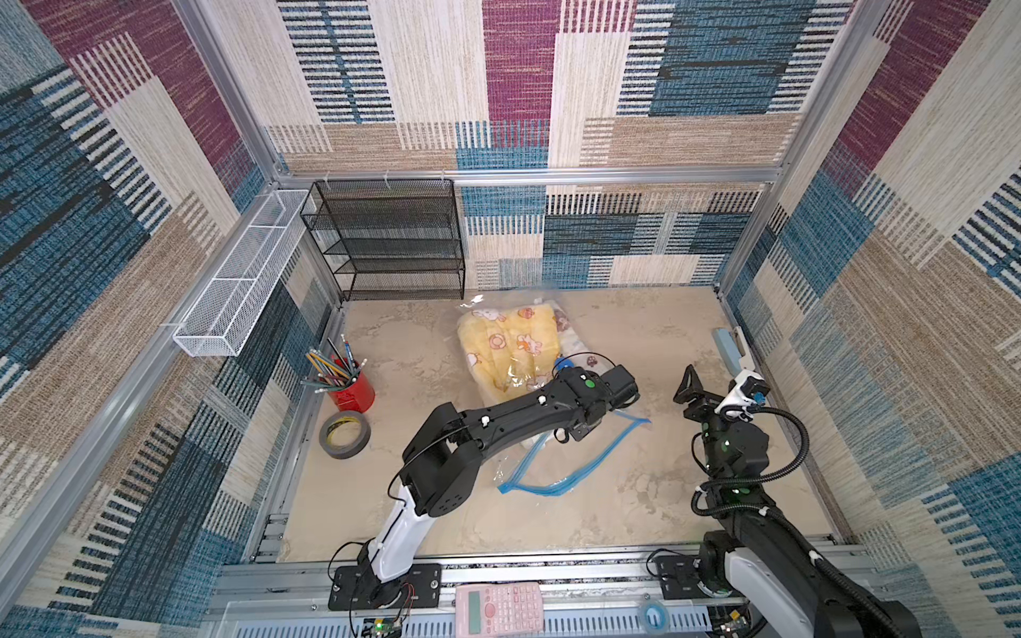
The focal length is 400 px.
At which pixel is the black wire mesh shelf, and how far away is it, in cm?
(376, 236), 110.7 cm
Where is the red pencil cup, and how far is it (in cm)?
(363, 396), 96.5 cm
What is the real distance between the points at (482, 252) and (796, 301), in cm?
80.2
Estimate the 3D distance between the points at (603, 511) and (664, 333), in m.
0.525
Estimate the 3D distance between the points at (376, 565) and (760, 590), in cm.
56.4
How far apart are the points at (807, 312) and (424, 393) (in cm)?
91.9
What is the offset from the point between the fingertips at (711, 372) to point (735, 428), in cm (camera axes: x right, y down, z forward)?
-4.7, 6.9, -17.4
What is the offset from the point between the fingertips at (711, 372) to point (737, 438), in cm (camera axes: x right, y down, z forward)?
-4.9, 8.3, -18.4
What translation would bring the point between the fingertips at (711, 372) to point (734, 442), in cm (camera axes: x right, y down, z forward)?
-5.6, 8.7, -18.8
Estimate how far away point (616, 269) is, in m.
1.220
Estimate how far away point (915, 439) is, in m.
0.671
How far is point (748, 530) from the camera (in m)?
0.590
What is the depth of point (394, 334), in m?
1.142
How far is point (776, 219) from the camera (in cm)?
101.6
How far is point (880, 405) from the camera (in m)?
0.733
